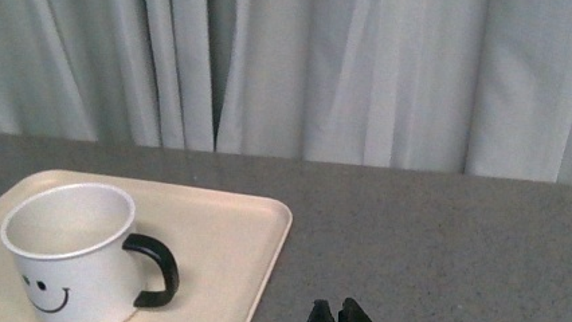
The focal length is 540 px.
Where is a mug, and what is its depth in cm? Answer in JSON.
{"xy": [70, 236], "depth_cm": 43.0}
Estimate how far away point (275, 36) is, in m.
0.572
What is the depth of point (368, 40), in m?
0.529
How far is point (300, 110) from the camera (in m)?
0.619
